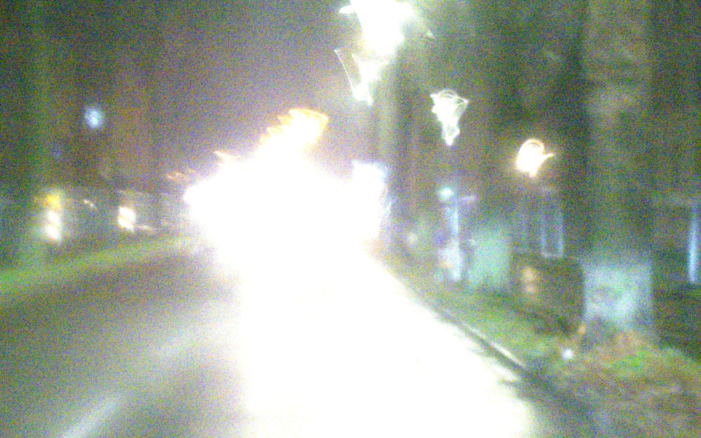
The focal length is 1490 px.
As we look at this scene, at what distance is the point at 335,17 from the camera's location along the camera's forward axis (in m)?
60.6

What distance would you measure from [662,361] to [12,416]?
541 cm

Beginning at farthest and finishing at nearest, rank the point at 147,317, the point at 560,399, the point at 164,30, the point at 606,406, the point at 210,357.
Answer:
the point at 164,30
the point at 147,317
the point at 210,357
the point at 560,399
the point at 606,406

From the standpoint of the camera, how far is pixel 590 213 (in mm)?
13445

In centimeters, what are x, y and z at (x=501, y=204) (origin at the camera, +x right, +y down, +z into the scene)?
(234, -22, 2316)

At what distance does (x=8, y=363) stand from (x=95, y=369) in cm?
84

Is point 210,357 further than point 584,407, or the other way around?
point 210,357

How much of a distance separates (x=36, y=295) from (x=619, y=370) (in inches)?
582

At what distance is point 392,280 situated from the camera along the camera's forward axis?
77335mm

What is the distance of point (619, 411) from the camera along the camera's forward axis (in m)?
10.5

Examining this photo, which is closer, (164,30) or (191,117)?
(164,30)

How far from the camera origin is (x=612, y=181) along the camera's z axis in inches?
531

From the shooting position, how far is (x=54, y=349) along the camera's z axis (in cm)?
1552

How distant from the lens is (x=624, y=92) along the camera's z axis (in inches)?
533

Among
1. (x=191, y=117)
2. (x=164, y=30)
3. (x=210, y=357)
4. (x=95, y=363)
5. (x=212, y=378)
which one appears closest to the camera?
(x=212, y=378)

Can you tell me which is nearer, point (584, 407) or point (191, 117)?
point (584, 407)

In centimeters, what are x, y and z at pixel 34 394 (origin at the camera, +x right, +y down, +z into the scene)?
(-246, 136, 1154)

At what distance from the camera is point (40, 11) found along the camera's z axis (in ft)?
97.5

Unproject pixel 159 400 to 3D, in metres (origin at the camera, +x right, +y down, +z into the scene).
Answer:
(-1.43, 1.35, 11.11)

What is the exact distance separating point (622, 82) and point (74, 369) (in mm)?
5616

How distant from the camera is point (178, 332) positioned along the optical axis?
17.4 meters

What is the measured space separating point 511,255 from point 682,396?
40.6 feet

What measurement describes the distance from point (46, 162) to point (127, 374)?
17682mm
